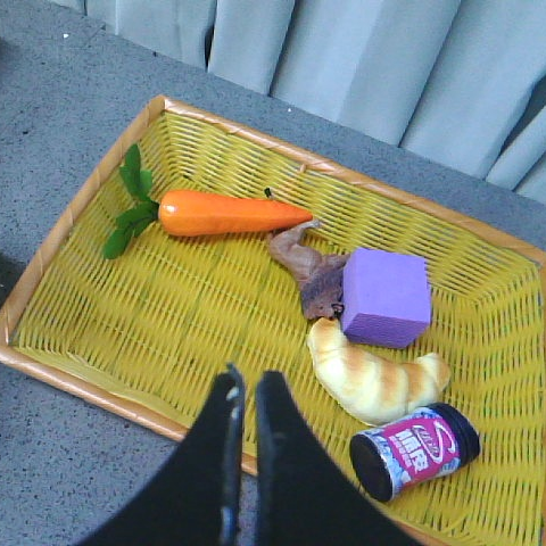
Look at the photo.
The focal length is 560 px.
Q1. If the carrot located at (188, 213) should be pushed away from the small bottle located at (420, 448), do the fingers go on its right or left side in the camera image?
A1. right

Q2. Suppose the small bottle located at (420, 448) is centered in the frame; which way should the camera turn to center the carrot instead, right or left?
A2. left

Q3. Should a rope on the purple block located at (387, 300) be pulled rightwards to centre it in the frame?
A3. no

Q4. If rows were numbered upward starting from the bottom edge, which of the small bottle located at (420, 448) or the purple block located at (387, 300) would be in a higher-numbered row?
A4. the purple block

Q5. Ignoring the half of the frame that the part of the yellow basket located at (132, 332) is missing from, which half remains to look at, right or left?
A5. left

